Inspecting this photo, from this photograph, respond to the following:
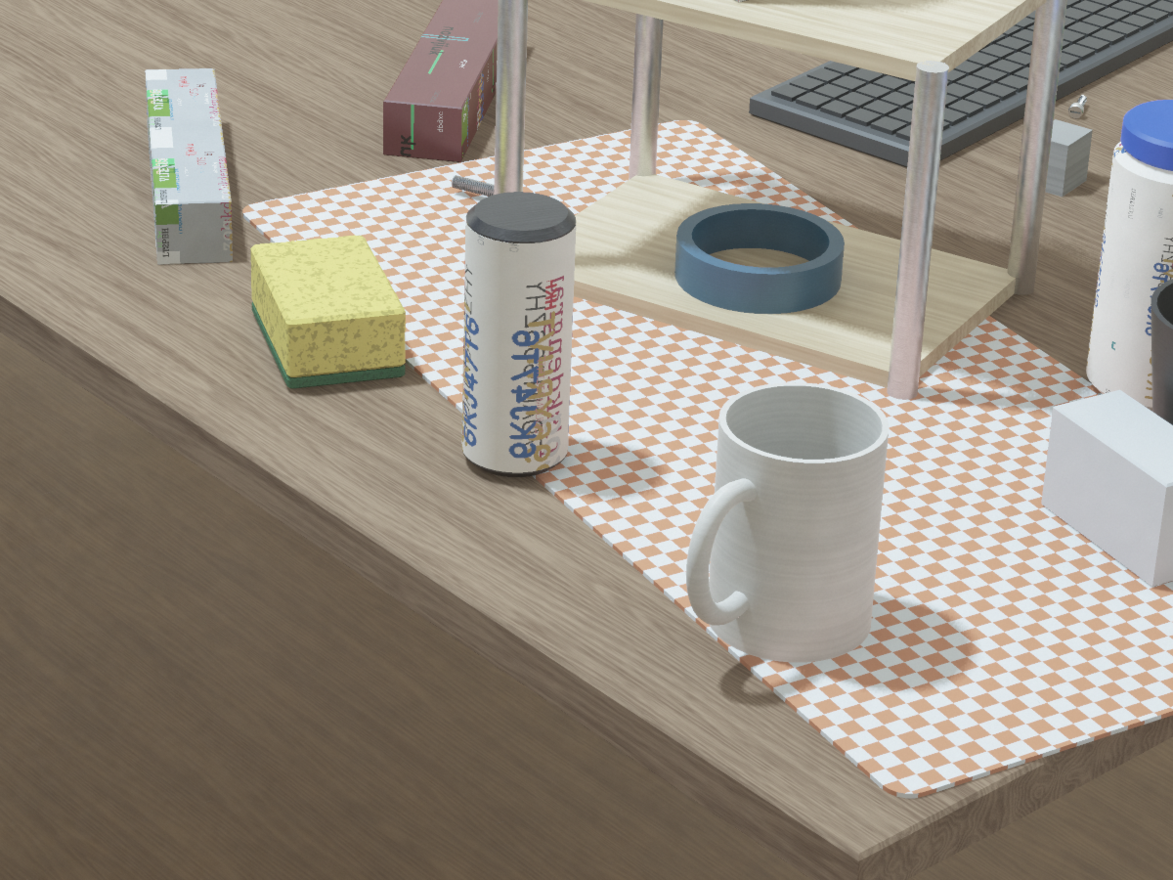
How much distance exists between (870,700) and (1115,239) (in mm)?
340

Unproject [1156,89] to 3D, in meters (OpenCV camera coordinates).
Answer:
(0.371, -0.228, 2.025)

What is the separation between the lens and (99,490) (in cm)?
311.9

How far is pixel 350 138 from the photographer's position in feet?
6.261

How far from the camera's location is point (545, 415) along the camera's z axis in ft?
4.992

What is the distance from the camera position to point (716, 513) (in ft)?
4.420

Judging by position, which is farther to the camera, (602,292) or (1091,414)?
(602,292)

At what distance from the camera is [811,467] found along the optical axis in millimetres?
1350

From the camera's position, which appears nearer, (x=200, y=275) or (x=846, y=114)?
(x=200, y=275)

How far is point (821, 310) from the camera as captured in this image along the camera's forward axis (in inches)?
66.62

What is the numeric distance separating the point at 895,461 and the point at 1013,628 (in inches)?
6.35

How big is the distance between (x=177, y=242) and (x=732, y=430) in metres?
0.457

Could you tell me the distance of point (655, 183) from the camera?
1.834 m

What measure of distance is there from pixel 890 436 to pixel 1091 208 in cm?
33.2

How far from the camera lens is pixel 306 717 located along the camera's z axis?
277.5 cm

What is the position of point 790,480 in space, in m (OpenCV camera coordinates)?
(0.089, 0.018, 1.353)

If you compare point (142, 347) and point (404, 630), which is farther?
point (404, 630)

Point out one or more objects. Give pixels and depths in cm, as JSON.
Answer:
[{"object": "can", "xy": [517, 332], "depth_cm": 149.5}, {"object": "mug", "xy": [792, 523], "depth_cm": 136.3}]
